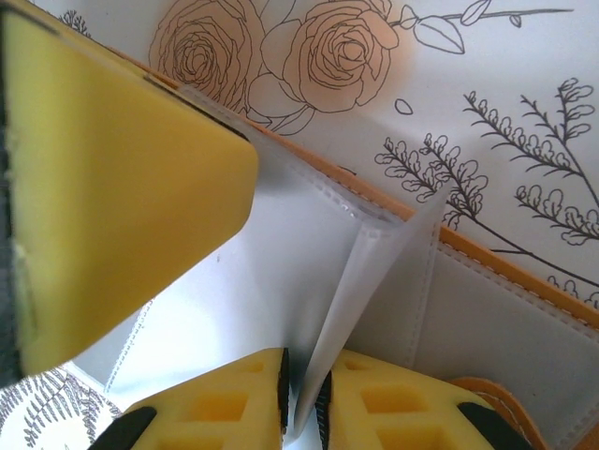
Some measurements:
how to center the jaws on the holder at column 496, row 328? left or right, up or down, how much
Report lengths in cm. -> 3.9 centimeters to the right and 2.0 centimeters up to line up with the holder at column 496, row 328.
